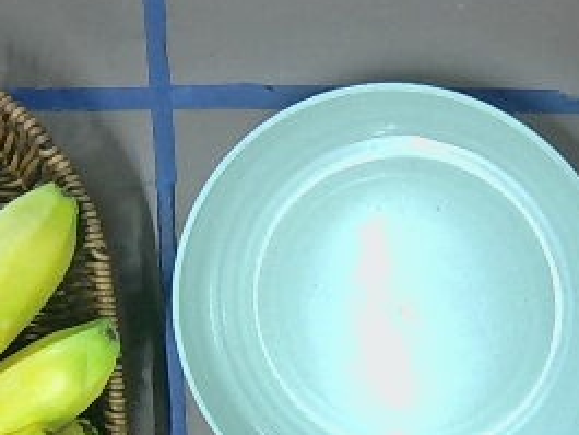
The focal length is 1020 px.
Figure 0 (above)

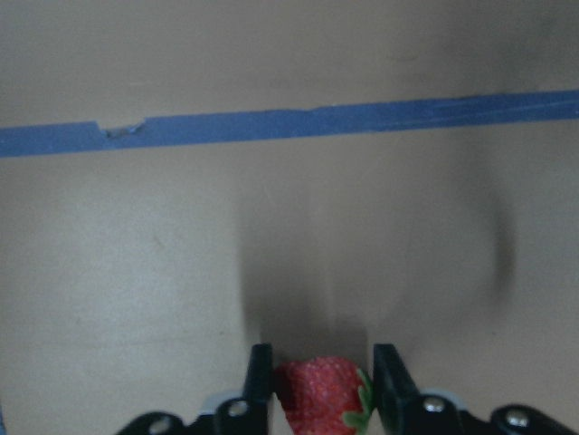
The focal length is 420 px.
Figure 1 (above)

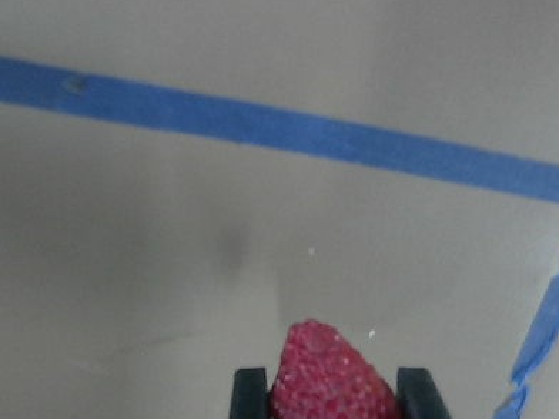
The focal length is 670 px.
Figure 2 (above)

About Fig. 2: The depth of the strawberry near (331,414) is 137 millimetres.
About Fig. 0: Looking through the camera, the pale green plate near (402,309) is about 449 millimetres away.
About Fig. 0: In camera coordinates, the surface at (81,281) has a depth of 464 millimetres.
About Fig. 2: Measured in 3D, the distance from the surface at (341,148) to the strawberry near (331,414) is 65 millimetres.
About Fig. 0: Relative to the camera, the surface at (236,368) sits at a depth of 465 millimetres.
